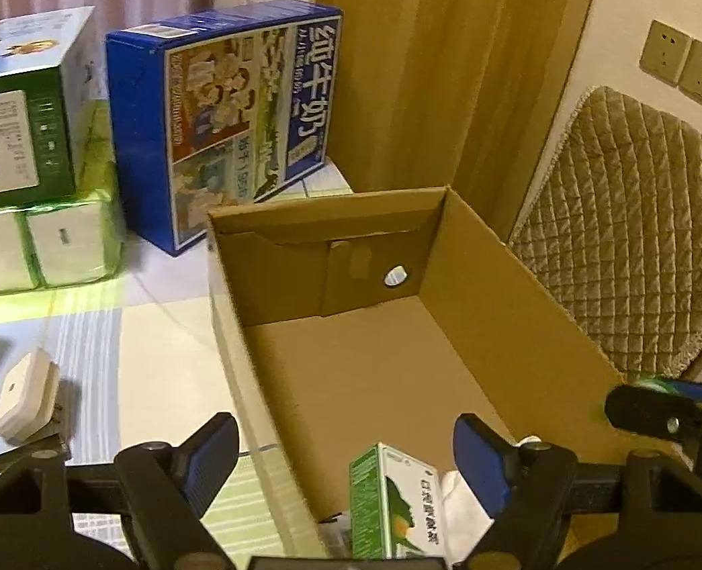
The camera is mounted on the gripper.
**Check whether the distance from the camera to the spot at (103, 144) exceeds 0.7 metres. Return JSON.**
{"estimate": false}

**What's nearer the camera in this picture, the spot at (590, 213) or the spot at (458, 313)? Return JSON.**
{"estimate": "spot at (458, 313)"}

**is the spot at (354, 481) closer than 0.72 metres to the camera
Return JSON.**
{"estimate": true}

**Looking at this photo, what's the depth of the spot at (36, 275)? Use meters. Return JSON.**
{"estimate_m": 0.428}

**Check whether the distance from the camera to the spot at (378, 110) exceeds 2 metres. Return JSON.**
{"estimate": false}

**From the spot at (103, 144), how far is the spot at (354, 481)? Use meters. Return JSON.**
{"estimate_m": 0.426}

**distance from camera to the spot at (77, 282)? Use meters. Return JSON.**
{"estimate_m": 0.452}

